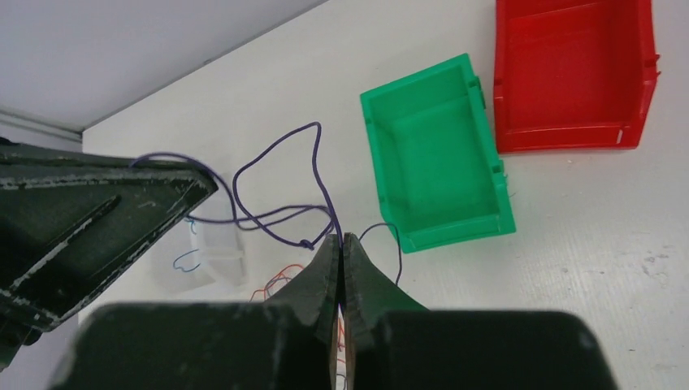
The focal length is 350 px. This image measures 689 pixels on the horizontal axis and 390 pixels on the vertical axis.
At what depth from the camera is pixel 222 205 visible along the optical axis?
1.752ft

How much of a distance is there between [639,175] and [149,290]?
71.0cm

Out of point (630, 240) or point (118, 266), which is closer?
point (118, 266)

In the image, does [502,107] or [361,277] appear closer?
[361,277]

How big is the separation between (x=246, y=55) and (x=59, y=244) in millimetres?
522

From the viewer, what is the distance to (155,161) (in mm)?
155

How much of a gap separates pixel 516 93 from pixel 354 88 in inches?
8.21

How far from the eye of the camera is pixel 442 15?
0.449 meters

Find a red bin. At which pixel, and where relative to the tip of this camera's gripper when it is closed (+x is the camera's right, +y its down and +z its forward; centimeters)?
(569, 82), offset (24.8, -13.9, 22.0)

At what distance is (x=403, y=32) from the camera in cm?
47.0

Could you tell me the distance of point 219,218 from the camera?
0.519 meters

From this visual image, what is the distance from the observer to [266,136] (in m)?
0.548

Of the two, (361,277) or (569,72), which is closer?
(361,277)

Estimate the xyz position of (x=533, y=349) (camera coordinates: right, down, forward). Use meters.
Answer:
(0.017, 0.013, 0.029)

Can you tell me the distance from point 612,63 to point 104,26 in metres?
0.682

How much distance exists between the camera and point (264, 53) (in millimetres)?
576

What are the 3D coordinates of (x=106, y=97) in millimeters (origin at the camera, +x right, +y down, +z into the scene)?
(-471, -197, 702)

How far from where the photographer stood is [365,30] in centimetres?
49.7
